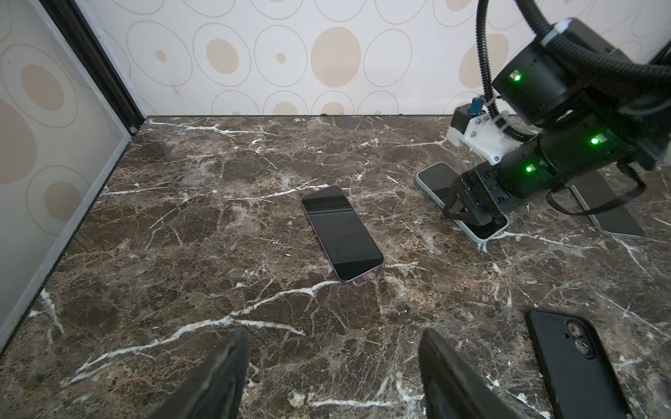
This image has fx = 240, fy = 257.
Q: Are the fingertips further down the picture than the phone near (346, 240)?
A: yes
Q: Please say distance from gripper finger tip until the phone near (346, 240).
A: 24.3 centimetres
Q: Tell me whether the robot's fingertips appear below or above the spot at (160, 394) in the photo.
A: above
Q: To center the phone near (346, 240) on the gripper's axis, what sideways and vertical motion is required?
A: right by 2.2 centimetres / down by 10.1 centimetres
